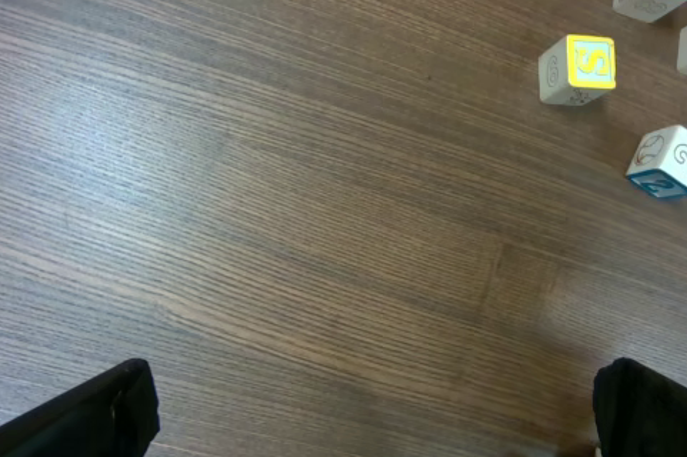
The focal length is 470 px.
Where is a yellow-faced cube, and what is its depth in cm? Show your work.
Pixel: (577, 62)
Edges: (539, 69), (614, 69)
Size in pixels = 614 - 539 = 75 px
Actual size ≈ 4.1 cm
Depth = focal length · actual size / size in pixels = 470 · 4.1 / 75 = 25.7 cm
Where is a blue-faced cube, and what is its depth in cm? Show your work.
Pixel: (673, 159)
Edges: (656, 197), (686, 130)
Size in pixels = √((686 - 656)² + (197 - 130)²) = 73 px
Actual size ≈ 4.2 cm
Depth = focal length · actual size / size in pixels = 470 · 4.2 / 73 = 27.0 cm
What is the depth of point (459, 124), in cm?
27.0
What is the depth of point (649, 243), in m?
0.287
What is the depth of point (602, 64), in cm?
25.5
